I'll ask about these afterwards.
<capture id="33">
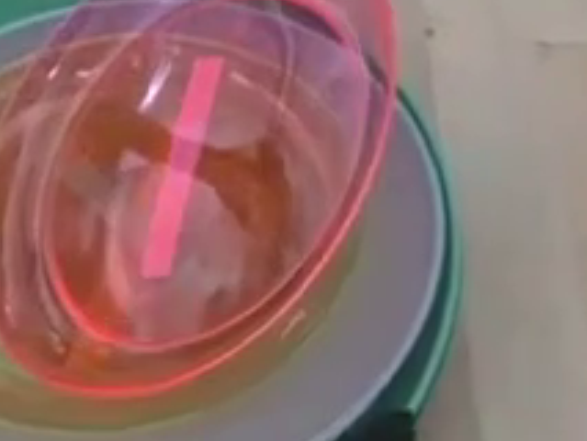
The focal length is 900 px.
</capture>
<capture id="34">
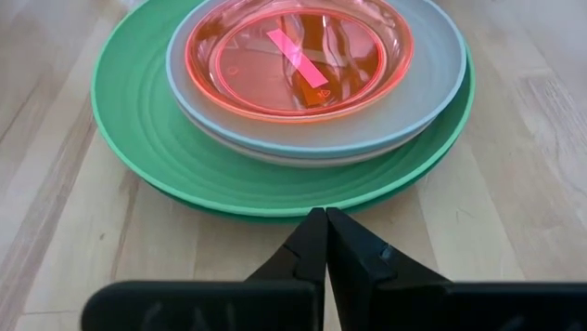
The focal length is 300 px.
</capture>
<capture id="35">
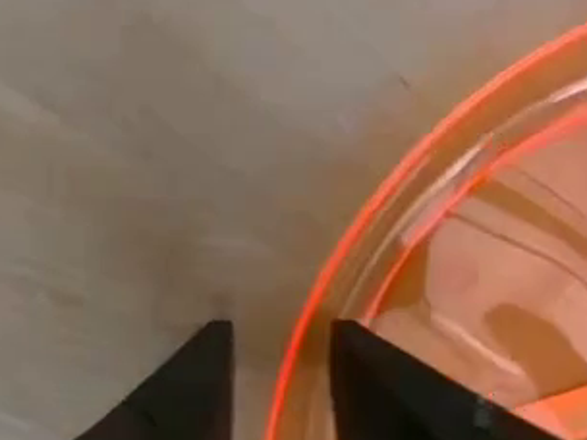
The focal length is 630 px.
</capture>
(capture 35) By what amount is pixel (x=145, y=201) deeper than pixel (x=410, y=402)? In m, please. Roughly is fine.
0.02 metres
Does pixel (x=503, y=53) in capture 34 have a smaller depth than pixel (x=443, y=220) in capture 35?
No
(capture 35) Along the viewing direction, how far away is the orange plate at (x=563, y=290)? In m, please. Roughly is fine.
0.12 metres
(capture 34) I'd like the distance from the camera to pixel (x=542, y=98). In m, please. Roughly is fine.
0.23 metres
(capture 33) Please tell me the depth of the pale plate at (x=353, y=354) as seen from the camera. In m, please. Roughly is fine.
0.27 metres
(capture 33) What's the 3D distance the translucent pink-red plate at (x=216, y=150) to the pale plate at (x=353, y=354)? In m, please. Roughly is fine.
0.10 metres
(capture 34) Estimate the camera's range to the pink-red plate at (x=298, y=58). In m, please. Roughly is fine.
0.21 metres
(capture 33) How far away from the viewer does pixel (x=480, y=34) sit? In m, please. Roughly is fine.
0.40 metres
